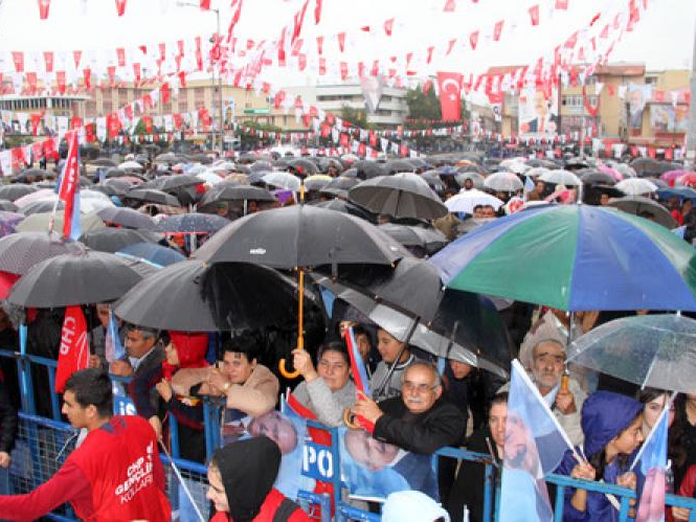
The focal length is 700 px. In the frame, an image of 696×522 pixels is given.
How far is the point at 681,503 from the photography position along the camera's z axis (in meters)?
2.73

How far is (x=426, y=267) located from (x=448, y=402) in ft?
3.09

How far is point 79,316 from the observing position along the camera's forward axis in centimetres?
439

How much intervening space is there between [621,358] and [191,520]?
218 centimetres

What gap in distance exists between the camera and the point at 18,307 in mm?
5155

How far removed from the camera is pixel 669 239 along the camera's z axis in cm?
393

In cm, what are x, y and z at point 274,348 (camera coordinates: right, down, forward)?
(-51, 61, 483)

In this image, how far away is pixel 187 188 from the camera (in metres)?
14.6

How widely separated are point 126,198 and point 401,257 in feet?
32.5

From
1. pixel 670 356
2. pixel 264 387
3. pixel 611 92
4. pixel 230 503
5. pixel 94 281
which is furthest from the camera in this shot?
pixel 611 92

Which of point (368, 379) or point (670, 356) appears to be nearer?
point (670, 356)

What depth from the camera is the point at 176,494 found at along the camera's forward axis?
4036 mm

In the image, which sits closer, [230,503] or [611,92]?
[230,503]

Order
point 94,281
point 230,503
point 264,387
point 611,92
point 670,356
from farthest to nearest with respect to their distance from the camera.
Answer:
point 611,92, point 94,281, point 264,387, point 670,356, point 230,503

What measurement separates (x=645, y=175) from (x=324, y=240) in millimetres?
25594

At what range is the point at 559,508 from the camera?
2.97 metres

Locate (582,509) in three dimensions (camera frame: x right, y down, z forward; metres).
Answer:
(1.04, 1.10, 3.11)

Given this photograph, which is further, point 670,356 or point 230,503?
point 670,356

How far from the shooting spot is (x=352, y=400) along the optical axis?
3.88 m

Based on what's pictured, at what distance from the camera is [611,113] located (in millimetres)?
74990

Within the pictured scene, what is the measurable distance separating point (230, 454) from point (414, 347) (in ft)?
7.03

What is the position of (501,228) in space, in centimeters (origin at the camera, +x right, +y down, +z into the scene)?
(84, -18, 385)

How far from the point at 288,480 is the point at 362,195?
5.98 metres
